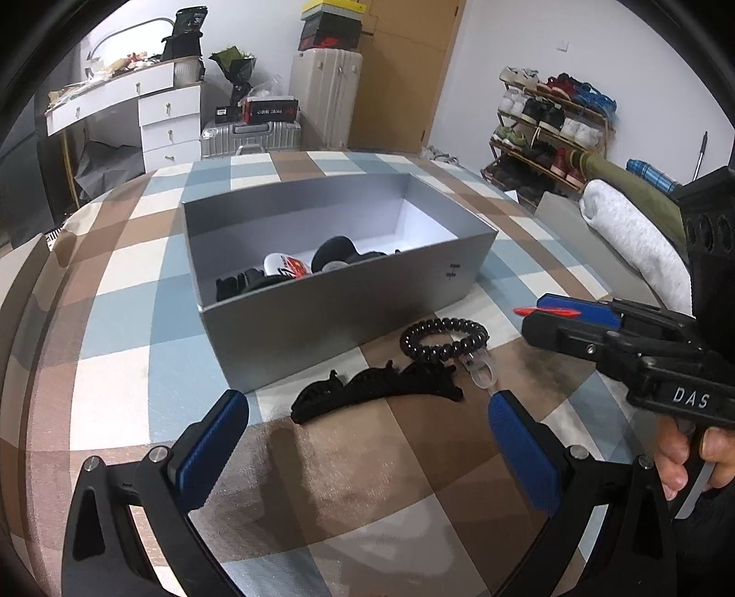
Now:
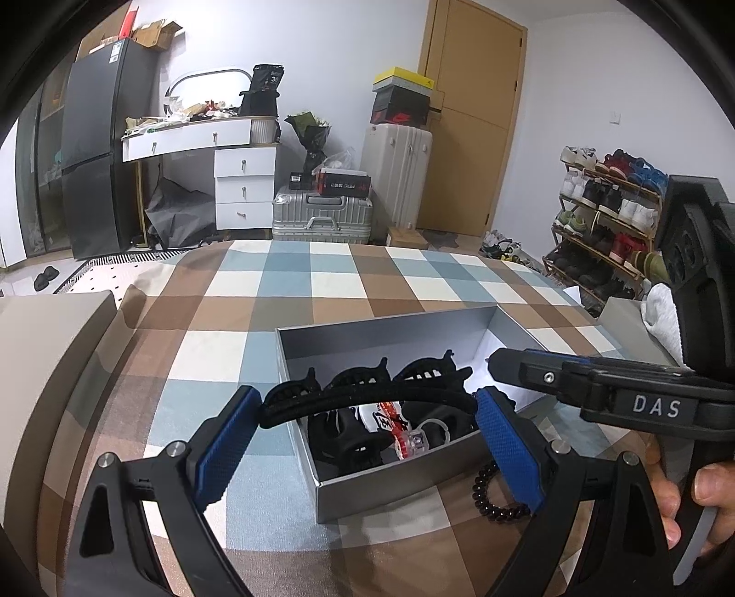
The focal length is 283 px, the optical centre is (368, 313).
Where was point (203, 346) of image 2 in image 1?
[128, 258]
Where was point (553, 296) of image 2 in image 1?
[484, 190]
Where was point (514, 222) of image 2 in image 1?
[451, 138]
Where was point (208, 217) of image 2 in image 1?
[137, 167]
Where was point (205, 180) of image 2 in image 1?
[131, 133]
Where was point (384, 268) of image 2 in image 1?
[304, 168]
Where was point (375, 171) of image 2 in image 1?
[303, 95]
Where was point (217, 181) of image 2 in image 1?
[143, 130]
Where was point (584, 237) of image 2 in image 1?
[523, 151]
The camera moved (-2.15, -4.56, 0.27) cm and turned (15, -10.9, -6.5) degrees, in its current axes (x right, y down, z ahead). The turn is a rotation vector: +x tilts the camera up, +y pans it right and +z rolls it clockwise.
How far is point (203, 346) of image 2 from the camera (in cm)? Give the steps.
In image 1: (128, 258)
Lens distortion: too large to triangulate
Depth by eye ≈ 22.0 cm
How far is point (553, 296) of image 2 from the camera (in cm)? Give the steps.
In image 1: (484, 190)
Lens distortion: too large to triangulate
Depth by eye ≈ 44.0 cm
